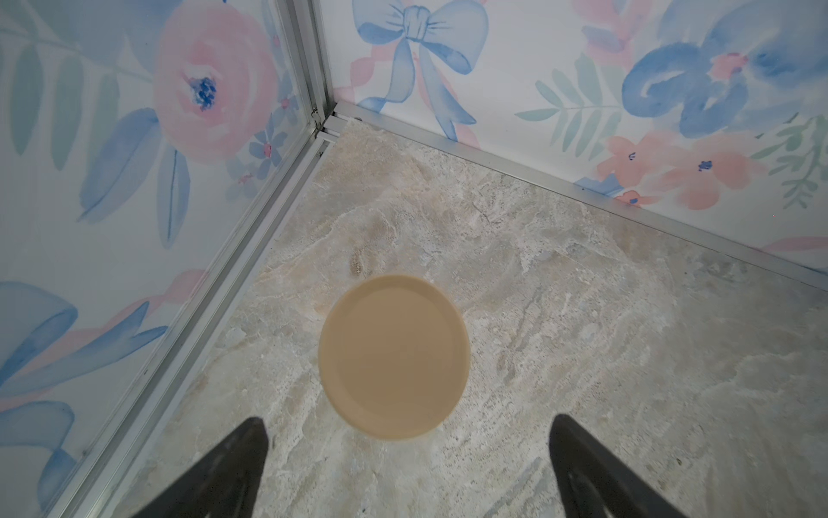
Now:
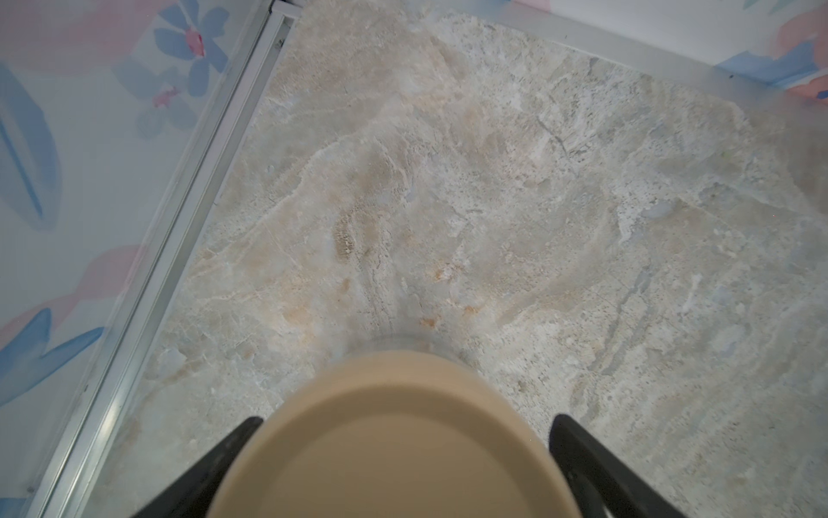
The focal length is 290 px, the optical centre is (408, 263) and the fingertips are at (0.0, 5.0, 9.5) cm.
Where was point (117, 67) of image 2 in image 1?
[227, 160]
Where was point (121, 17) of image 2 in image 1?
[238, 136]
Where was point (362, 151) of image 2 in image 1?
[369, 215]
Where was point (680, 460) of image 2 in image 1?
[567, 406]
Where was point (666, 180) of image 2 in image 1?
[546, 240]
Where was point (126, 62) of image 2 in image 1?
[232, 157]
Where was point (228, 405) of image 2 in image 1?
[272, 366]
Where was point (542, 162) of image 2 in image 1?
[475, 227]
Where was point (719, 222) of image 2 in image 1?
[578, 264]
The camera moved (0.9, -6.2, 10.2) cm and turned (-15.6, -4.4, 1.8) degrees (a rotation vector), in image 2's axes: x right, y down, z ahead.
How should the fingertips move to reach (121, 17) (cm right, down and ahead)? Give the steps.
Match in image 1: (238, 136)
Lens distortion: small
Without the rotation = (238, 136) rotated by (15.6, 4.4, -1.8) degrees = (235, 42)
Shift in x = 235 - 121 = 114 px
Pixels from centre = 235 - 408 = -173 px
Depth = (focal length * move right - pixels from centre * move ahead) / shift = (290 * 0.9 - (-173) * 10.2) / 114 = (261 - (-1764.6)) / 114 = 2025.6 / 114 = 17.8 cm
Right of the camera ~ -17.6 cm
Down from the camera ~ -14.3 cm
From the fingertips = (right, down, depth) - fingertips = (-17.6, -14.3, 17.8) - (0.0, 5.0, 9.5) = (-17.6, -19.3, 8.3) cm
Would closing now pinch that exact spot? no
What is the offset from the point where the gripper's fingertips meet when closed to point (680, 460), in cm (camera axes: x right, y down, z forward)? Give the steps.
Match in image 1: (567, 406)
Lens distortion: small
Without the rotation = (567, 406) rotated by (15.6, 4.4, -1.8) degrees = (585, 317)
Shift in y = 317 - 460 = -143 px
Pixels from centre = 317 - 263 = 54 px
Depth = (focal length * move down - pixels from centre * move ahead) / shift = (290 * (-6.2) - 54 * 10.2) / (-143) = (-1798 - 550.8) / (-143) = -2348.8 / (-143) = 16.4 cm
Right of the camera ~ 15.5 cm
Down from the camera ~ 10.4 cm
From the fingertips = (right, down, depth) - fingertips = (15.5, 10.4, 16.4) - (0.0, 5.0, 9.5) = (15.5, 5.4, 6.9) cm
Would closing now pinch that exact spot? no
